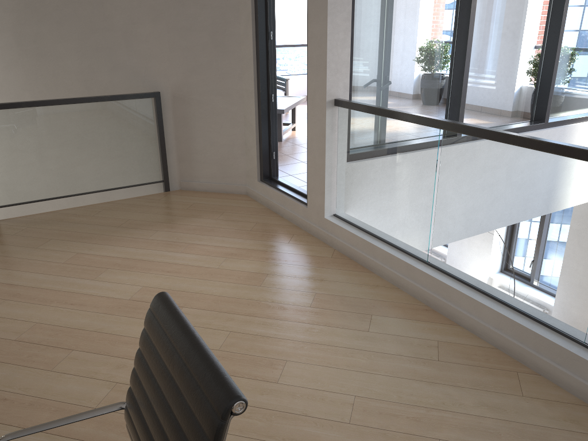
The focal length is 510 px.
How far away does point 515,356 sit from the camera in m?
2.60

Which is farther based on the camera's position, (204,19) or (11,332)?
(204,19)

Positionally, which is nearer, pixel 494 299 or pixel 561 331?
pixel 561 331

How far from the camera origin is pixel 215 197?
5.06 m

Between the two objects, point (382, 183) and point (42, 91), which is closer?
point (382, 183)

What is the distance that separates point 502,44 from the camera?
15.1 ft

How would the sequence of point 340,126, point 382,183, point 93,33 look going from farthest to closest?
point 93,33 > point 340,126 > point 382,183

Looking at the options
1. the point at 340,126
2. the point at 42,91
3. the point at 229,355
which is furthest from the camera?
the point at 42,91

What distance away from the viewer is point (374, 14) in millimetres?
3813

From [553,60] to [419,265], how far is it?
3.03 meters

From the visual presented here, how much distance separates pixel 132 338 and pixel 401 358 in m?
1.45

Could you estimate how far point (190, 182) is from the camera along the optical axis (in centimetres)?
524

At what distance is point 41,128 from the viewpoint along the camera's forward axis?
14.7 ft

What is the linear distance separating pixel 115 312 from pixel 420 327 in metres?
1.80

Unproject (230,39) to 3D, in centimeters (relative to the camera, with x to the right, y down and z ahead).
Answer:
(-58, -165, 463)

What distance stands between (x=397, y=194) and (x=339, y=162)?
0.65m

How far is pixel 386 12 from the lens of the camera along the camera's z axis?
3.86 metres

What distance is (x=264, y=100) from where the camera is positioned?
4.59 m

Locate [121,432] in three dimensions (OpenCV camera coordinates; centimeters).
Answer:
(-73, 90, 216)

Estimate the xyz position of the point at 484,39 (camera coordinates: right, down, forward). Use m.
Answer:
(1.68, -1.59, 4.48)

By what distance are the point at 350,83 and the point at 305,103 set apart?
6669 mm

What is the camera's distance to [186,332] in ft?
3.60

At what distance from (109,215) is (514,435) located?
12.2 feet
